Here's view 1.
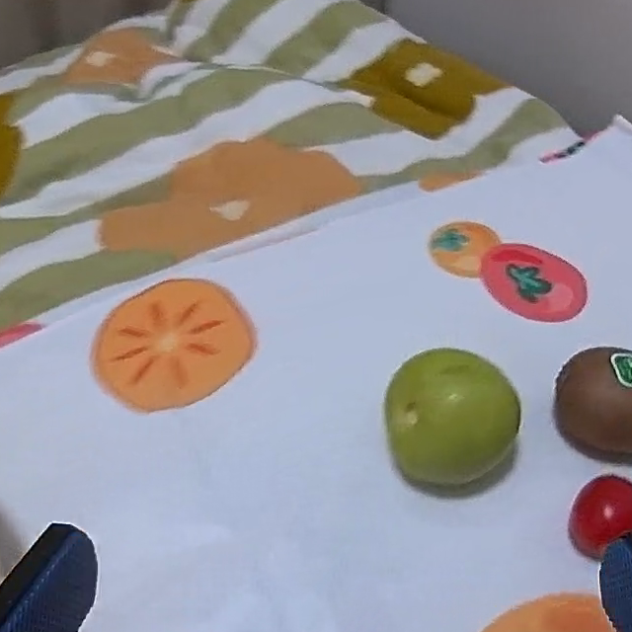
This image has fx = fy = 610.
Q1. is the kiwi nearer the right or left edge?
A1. right

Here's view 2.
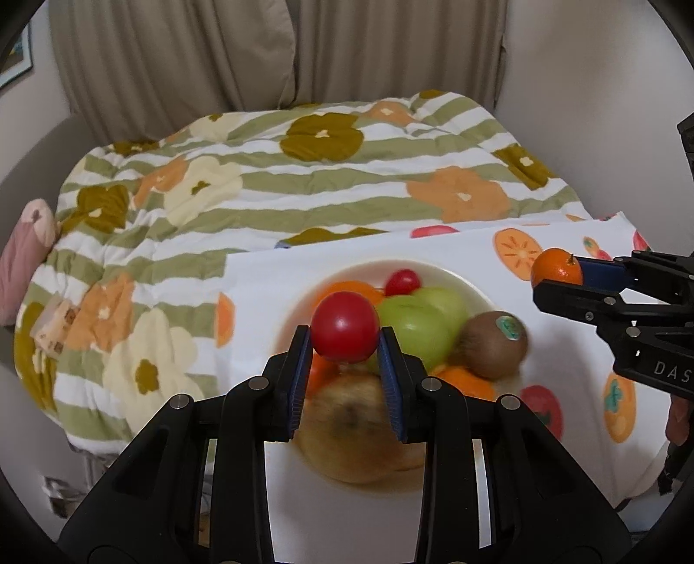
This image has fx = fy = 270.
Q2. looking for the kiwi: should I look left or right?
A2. right

